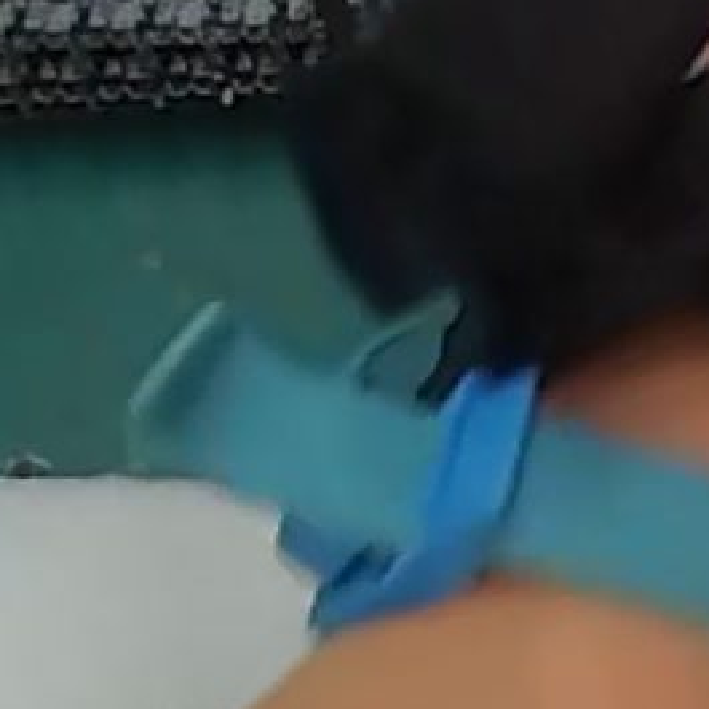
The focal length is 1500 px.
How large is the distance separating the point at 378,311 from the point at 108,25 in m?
0.205

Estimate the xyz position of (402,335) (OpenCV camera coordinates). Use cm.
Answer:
(0.6, -0.2, 17.5)

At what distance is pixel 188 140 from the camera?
0.351 m

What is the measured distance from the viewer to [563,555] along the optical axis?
0.157m

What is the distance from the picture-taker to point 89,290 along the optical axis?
342 millimetres

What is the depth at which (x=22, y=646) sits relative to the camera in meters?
0.268

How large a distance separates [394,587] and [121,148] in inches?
8.31

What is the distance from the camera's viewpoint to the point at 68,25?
1.173 feet

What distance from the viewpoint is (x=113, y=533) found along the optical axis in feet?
0.906

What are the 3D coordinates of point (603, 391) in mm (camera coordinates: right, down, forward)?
(30, 5, 180)

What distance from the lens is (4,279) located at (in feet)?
1.140

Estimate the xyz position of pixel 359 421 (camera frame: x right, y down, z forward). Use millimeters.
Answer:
(1, 8, 173)

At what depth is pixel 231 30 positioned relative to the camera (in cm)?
35.4

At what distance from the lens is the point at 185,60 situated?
356mm

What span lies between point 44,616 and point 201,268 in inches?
3.91
